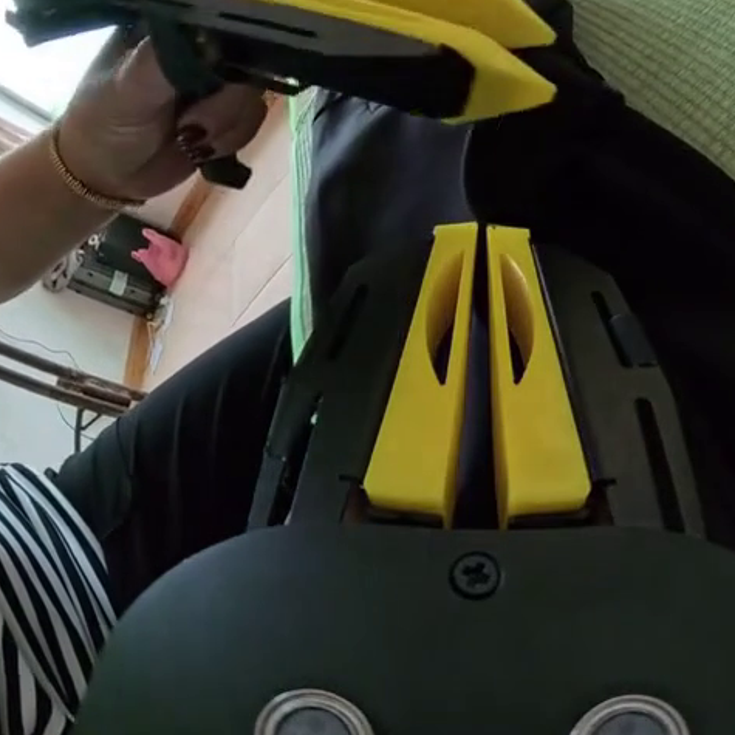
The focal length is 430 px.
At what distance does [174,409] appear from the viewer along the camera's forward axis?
14.21 inches

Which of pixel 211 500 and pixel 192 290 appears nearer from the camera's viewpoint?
pixel 211 500

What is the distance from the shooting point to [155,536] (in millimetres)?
324

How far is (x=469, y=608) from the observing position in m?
0.049

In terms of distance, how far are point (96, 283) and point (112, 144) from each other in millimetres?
3662

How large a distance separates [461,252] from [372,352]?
0.037 m

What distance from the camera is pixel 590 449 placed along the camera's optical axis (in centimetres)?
6.6

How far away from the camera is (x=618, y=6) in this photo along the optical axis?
16.9 cm

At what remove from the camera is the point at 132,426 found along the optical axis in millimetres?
373

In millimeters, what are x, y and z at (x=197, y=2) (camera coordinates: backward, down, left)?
(-87, -94, 54)

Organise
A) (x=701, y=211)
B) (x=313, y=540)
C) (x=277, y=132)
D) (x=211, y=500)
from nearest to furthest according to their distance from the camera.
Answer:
(x=313, y=540)
(x=701, y=211)
(x=211, y=500)
(x=277, y=132)

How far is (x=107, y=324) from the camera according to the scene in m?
3.337

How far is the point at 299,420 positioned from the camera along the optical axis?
0.080 meters

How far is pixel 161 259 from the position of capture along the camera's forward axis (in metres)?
3.060

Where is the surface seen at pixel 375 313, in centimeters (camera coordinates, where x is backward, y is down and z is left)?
(-9.2, -1.1, -0.2)

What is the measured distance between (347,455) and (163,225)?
12.722ft

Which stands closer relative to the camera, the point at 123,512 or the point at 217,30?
the point at 217,30

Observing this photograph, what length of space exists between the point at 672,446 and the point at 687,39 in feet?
0.739

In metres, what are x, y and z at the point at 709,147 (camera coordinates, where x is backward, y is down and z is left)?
(-0.131, -0.089, -0.149)

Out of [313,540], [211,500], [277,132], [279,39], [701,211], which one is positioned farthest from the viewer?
[277,132]

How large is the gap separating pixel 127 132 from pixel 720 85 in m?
0.270

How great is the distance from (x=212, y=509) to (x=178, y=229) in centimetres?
357.3

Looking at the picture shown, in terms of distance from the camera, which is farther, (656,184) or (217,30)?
(656,184)
